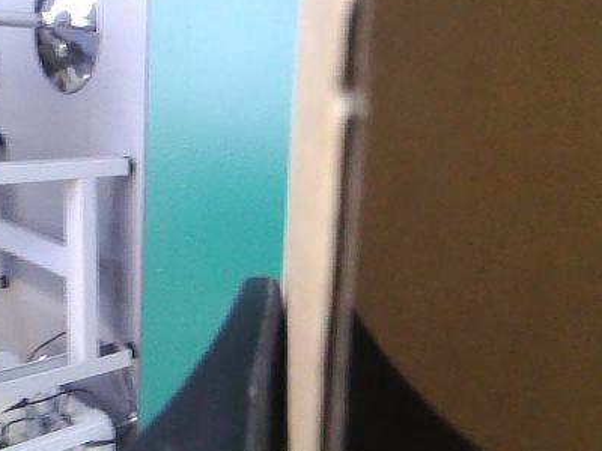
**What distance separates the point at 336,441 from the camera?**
7.7 centimeters

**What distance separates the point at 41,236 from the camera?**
256.1 centimeters

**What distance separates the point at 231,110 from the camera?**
48.7 centimeters

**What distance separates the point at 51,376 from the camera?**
223.1 centimeters

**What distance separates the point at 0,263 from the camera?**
298.9 centimeters

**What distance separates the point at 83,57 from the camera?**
244.3 centimeters

